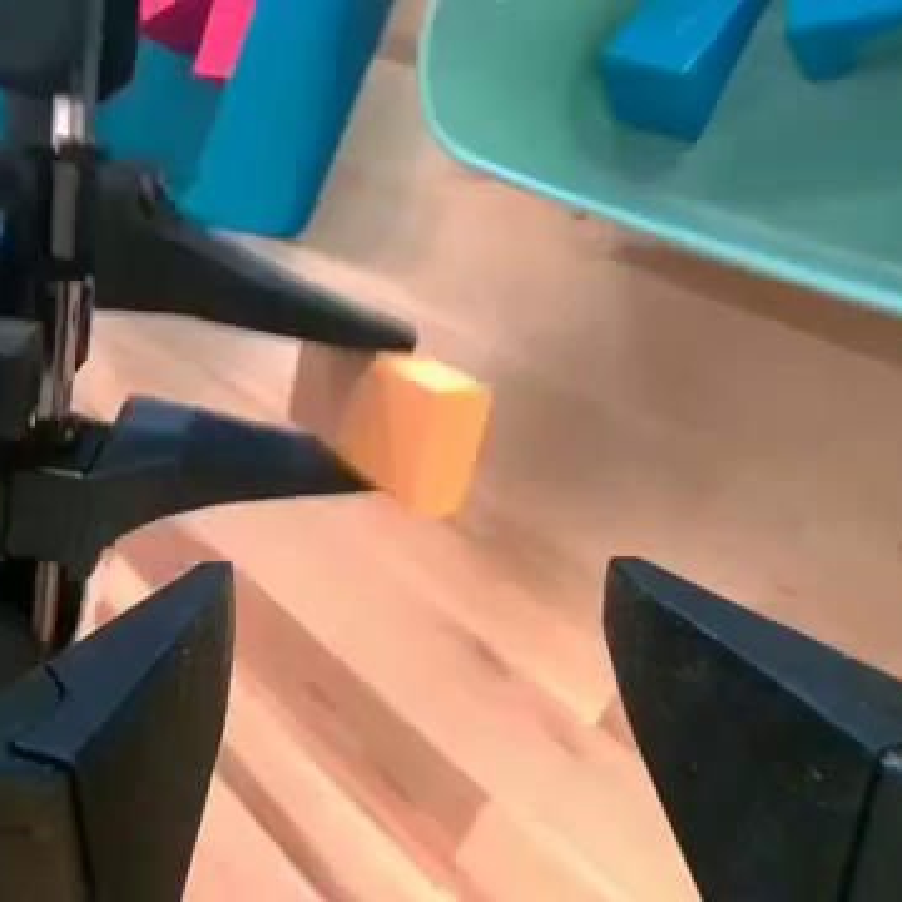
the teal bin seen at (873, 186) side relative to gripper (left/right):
Right
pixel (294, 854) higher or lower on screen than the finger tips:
Lower
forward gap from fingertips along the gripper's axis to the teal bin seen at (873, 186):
135 millimetres
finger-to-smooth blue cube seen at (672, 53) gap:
199 millimetres
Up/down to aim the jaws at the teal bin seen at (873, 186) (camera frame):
Up
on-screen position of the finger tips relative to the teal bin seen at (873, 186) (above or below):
Below
